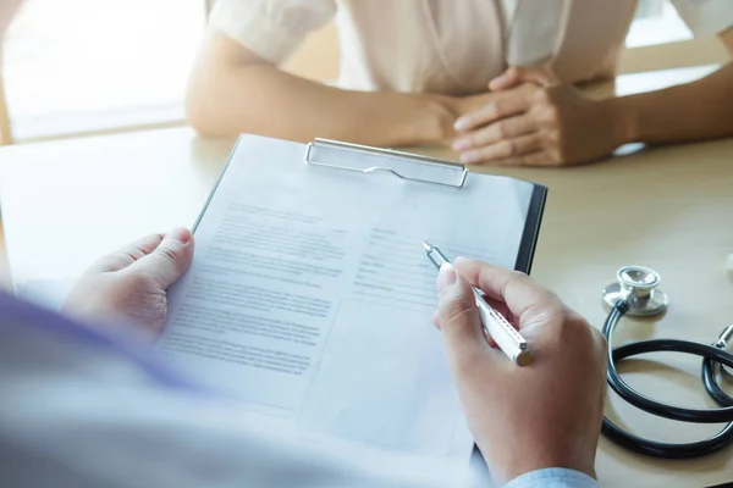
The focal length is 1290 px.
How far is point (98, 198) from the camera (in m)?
1.044
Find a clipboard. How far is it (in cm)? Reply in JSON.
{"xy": [414, 175], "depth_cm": 94.3}
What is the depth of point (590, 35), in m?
1.282
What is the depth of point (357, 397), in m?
0.794
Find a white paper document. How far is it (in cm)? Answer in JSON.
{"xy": [335, 297], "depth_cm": 85.1}
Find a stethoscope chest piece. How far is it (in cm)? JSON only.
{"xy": [637, 290], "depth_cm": 90.4}
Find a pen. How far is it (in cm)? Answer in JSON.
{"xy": [490, 319], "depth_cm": 78.5}
